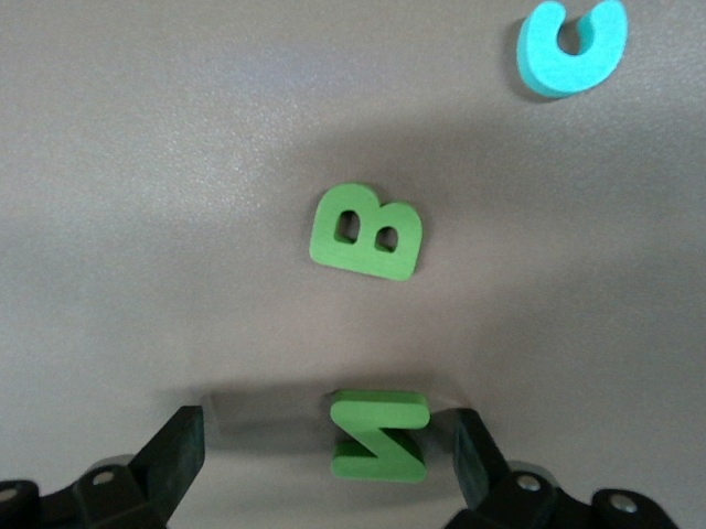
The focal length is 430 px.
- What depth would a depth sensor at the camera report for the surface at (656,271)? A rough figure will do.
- 13 cm
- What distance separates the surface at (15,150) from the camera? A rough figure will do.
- 13 cm
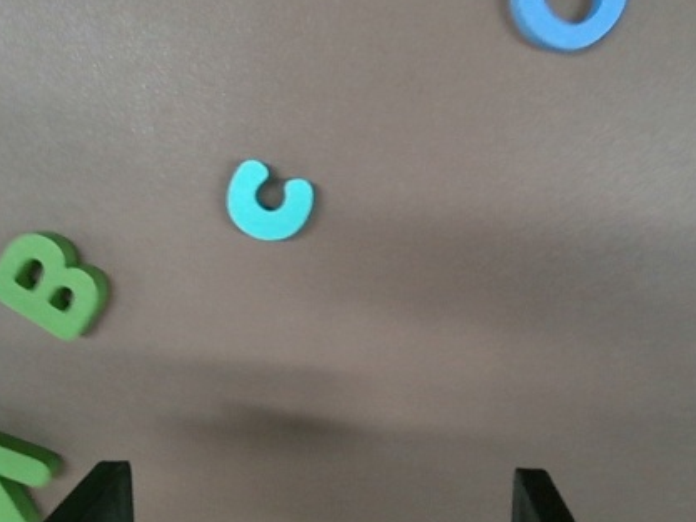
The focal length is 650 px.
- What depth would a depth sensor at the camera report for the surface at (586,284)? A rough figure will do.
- 21 cm
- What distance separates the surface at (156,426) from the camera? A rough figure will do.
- 21 cm
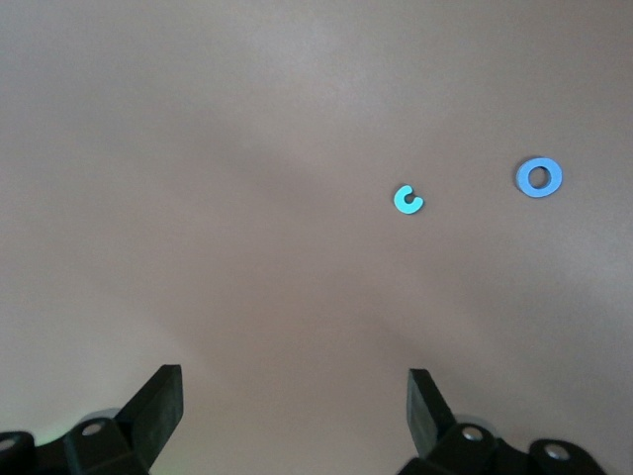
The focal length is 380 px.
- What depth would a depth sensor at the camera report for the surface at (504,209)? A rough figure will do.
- 33 cm
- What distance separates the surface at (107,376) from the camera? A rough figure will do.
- 49 cm
